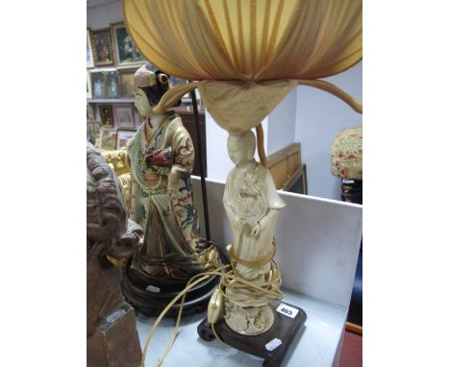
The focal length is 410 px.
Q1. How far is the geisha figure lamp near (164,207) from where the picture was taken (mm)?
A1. Approx. 732mm

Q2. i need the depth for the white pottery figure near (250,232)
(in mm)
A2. Approx. 584mm

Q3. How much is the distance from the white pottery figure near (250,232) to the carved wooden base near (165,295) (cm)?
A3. Approx. 22.3cm

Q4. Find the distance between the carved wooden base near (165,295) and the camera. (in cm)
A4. Approx. 70.6cm

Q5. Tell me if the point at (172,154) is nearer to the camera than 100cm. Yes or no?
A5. Yes

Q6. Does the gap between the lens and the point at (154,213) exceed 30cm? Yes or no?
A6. Yes

